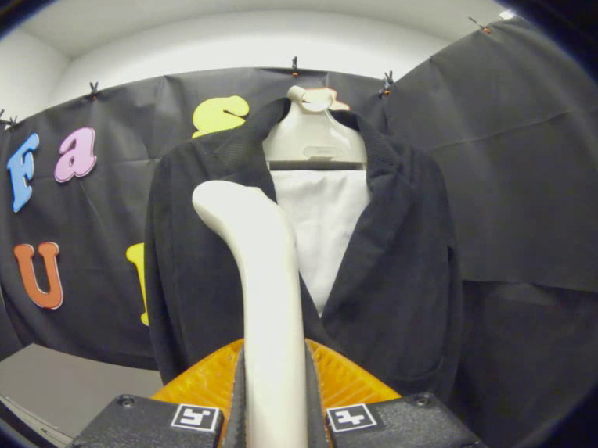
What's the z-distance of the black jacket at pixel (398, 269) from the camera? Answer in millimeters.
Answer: 274mm.
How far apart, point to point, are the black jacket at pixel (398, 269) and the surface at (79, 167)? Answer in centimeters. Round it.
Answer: 99cm.
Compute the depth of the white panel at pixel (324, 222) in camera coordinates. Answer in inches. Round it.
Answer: 11in.
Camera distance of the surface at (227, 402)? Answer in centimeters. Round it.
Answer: 7cm.
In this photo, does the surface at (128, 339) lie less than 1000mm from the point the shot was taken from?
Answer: Yep.
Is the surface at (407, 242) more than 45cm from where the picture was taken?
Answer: Nope.
